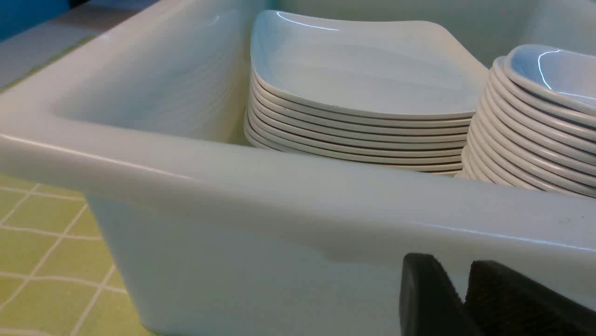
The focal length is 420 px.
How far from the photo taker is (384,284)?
172 millimetres

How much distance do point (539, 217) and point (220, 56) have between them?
0.287 meters

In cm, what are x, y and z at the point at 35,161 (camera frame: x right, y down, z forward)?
(-8.7, -0.4, 13.9)

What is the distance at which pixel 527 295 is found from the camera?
0.300ft

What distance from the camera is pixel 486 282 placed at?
104 mm

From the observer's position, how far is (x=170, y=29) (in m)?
0.272

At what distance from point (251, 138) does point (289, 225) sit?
0.247 metres

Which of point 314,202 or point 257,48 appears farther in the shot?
point 257,48

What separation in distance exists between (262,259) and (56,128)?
0.304 feet

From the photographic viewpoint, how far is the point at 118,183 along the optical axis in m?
0.134

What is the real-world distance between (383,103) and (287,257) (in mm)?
223

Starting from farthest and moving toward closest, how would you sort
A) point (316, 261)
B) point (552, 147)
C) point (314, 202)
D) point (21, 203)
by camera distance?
point (21, 203) > point (552, 147) > point (316, 261) > point (314, 202)

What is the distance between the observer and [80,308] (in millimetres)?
256

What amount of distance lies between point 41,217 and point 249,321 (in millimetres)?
201

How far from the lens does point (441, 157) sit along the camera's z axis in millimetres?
346

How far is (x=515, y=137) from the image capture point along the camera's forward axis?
9.27 inches

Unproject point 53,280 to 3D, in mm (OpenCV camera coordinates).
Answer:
(-159, 69, 272)

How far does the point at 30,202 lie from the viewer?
1.083 ft

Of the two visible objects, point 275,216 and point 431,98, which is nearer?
point 275,216

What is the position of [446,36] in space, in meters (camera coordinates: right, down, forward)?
(0.160, -0.150, 0.463)

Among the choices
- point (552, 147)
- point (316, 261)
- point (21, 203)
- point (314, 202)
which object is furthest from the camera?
point (21, 203)

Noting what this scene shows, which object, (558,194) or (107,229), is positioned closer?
(558,194)

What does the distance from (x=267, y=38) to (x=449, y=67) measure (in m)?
0.188
